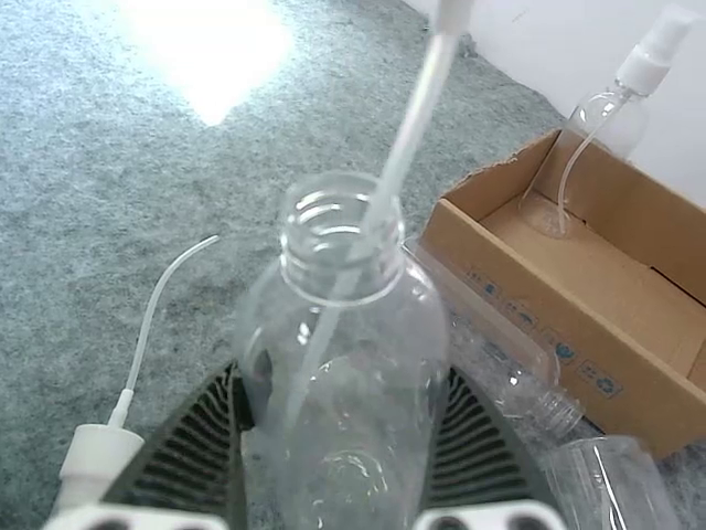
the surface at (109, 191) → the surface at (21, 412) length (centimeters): 12.0
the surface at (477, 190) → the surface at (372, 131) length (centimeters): 10.1
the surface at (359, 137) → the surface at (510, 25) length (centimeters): 24.3
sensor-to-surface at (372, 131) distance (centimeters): 34.9
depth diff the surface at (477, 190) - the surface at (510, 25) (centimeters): -19.2
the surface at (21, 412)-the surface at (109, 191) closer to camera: surface at (21, 412)
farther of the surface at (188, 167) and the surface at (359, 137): surface at (359, 137)
